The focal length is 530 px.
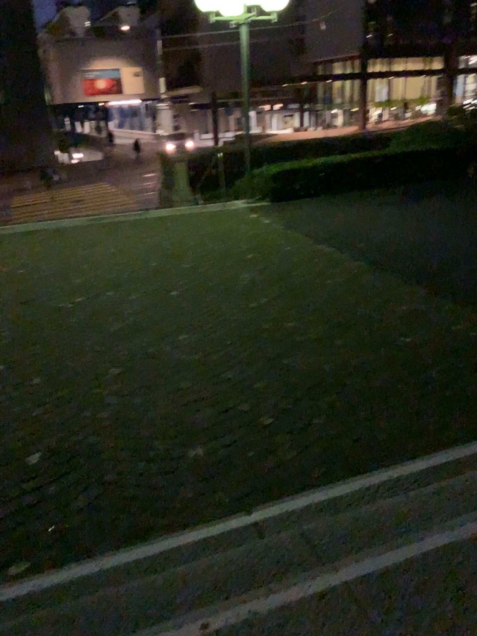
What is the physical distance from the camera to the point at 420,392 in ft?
11.0

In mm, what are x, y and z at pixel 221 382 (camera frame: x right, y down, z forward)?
(-113, 497, 3680)

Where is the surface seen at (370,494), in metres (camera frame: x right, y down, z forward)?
(0.58, 0.80, 2.31)

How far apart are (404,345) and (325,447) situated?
1474mm

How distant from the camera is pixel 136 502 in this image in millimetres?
2564

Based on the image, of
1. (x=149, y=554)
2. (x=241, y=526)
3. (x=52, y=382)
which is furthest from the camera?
(x=52, y=382)

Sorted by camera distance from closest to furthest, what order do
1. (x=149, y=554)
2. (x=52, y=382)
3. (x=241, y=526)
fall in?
1. (x=149, y=554)
2. (x=241, y=526)
3. (x=52, y=382)

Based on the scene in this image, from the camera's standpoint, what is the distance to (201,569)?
6.01 ft

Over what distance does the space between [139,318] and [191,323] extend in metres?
0.53

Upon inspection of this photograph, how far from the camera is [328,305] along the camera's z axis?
16.2ft

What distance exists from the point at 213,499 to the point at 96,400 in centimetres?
132

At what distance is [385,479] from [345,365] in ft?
5.07

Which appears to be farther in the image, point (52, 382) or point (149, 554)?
point (52, 382)

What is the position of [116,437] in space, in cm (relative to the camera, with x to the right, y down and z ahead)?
(-71, 74, 310)

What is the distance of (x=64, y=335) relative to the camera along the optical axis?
461 cm

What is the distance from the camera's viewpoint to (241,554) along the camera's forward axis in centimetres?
185

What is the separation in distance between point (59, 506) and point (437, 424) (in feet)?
6.78

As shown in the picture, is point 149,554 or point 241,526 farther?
point 241,526

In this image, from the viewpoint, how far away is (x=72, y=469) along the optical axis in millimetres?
2834

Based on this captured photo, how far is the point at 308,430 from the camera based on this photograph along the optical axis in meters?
3.07

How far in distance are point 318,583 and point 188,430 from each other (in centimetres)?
165

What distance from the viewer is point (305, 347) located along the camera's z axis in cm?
411
